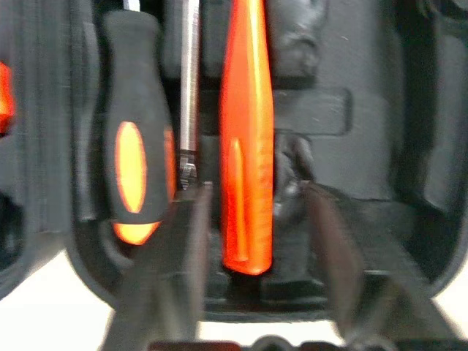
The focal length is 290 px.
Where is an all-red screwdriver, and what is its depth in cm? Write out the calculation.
Position in the image: (248, 131)
Endpoints: (220, 138), (274, 138)
Span in the image = 274 - 220 = 54 px
True span ≈ 2.0 cm
Depth = focal length × true span / span in the image = 290 × 2.0 / 54 = 10.7 cm
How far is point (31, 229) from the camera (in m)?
0.104
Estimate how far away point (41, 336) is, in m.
0.129
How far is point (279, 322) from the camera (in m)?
0.104
